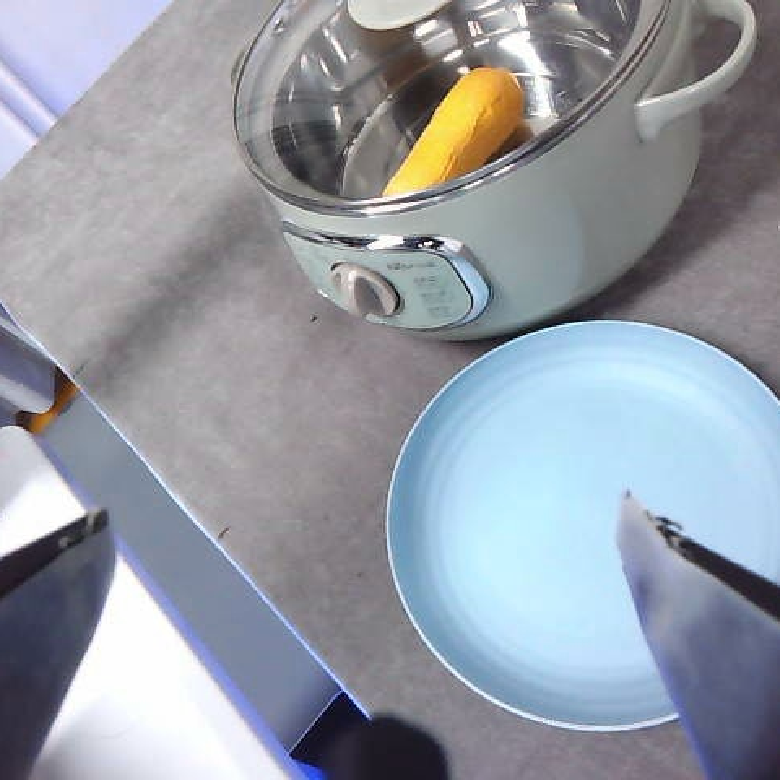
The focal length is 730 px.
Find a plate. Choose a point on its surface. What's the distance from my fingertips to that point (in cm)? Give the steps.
Where the fingertips would meet: at (373, 528), depth ≈ 13.4 cm
Plate: at (605, 520), depth ≈ 35.9 cm
Ahead = object depth − fingertip depth = 35.9 − 13.4 = 22.5 cm
Right of the fingertips ≈ 11.3 cm
Down from the fingertips ≈ 3.9 cm
Straight-line distance = √(ahead² + right² + down²) = √(22.5² + 11.3² + 3.9²) = 25.5 cm
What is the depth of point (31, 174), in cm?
76.0
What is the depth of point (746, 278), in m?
0.396
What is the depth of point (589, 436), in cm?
38.3
